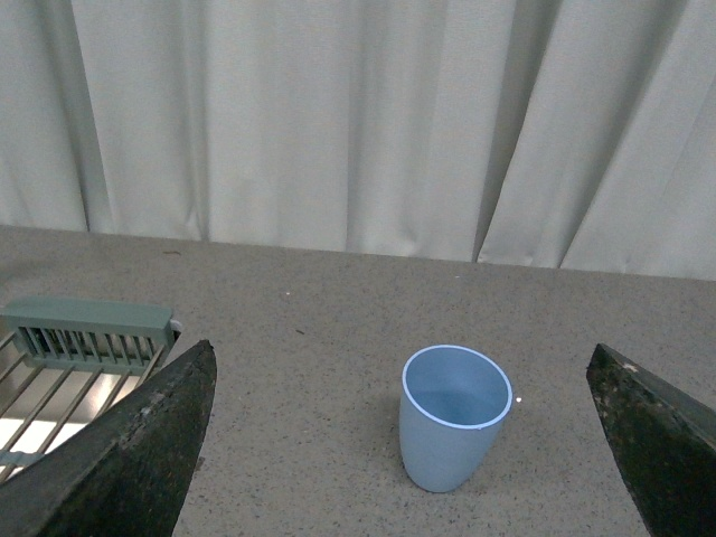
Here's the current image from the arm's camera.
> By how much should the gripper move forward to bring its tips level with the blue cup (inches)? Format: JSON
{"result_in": 7.7}
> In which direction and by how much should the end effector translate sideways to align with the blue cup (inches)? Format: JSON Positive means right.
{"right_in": 3.0}
